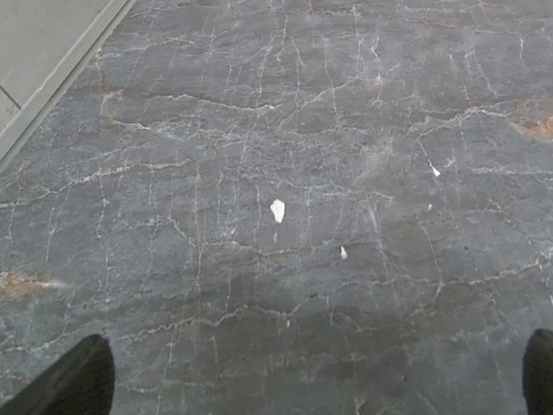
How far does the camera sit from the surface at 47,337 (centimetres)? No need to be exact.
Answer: It's roughly 19 centimetres from the lens.
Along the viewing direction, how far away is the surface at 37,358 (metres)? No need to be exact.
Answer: The camera is 0.19 metres from the surface at 37,358.
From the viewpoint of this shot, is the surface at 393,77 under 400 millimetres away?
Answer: yes
